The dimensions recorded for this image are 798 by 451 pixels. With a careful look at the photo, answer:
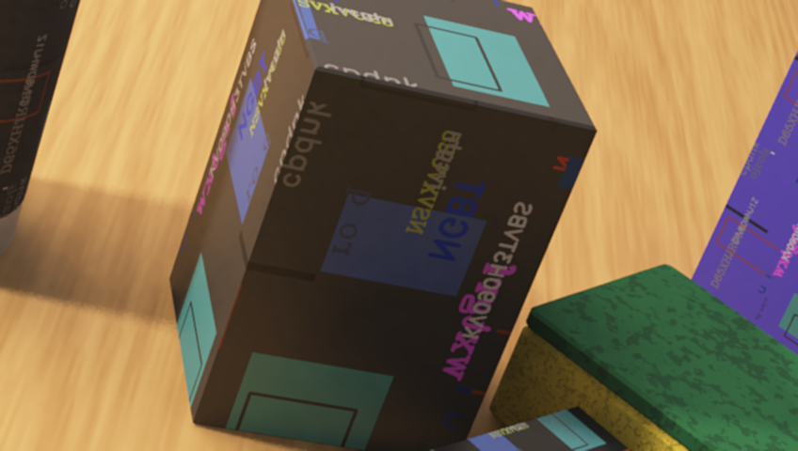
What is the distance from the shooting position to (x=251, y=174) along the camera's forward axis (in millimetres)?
549

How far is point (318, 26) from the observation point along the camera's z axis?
20.90 inches

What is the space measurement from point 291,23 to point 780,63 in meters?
0.455

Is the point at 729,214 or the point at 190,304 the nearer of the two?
the point at 190,304

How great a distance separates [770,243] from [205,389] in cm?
21.7

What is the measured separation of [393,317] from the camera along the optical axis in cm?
55.3

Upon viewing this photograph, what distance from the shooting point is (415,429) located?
0.575 meters

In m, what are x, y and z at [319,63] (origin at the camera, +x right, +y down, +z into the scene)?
(-0.019, -0.040, 0.512)

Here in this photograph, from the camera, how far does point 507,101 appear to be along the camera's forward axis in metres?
0.529

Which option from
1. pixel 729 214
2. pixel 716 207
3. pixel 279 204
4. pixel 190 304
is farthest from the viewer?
pixel 716 207

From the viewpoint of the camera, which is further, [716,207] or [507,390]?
[716,207]

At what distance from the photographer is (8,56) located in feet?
1.818

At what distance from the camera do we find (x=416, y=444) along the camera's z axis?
0.578 m

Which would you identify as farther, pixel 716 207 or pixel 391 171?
pixel 716 207

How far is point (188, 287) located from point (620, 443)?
0.129 m

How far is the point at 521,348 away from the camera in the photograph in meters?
0.599

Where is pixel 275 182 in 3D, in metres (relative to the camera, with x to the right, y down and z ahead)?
(-0.031, -0.011, 0.525)

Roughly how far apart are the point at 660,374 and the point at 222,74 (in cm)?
23.2

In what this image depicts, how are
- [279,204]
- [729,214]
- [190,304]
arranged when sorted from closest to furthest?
1. [279,204]
2. [190,304]
3. [729,214]

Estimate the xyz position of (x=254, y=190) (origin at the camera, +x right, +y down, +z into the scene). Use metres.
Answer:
(-0.037, -0.009, 0.543)

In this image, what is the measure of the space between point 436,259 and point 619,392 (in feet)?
0.235

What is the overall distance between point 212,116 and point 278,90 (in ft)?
0.599

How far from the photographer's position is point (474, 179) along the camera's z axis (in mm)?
535
